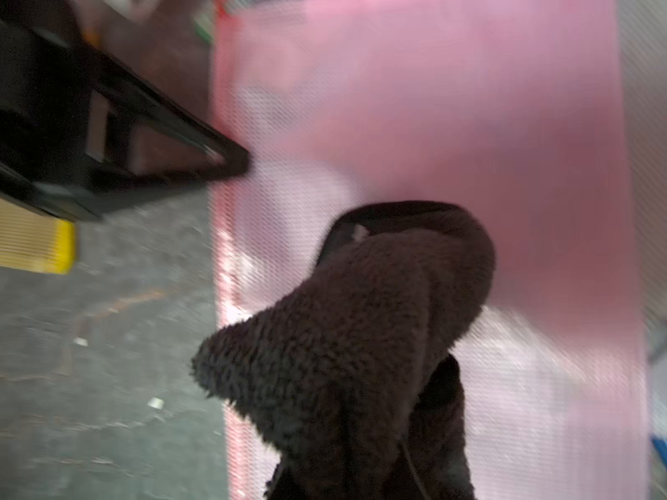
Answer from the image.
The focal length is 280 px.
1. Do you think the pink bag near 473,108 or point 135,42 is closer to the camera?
pink bag near 473,108
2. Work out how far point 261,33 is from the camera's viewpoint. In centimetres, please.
19.7
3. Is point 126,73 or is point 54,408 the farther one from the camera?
point 54,408
